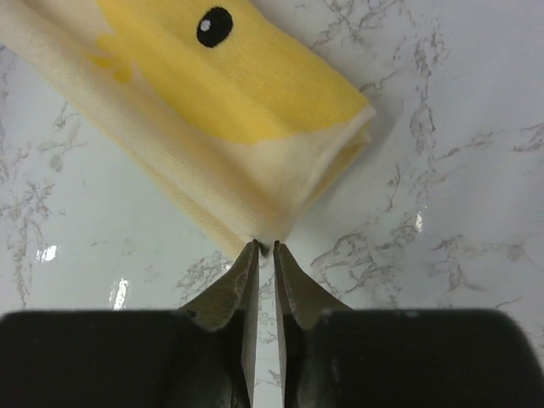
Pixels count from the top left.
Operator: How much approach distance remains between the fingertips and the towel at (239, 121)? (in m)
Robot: 0.063
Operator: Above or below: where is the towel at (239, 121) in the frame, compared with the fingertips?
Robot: Above.
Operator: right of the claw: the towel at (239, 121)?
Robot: No.
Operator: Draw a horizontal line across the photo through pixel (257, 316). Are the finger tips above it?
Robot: Yes.
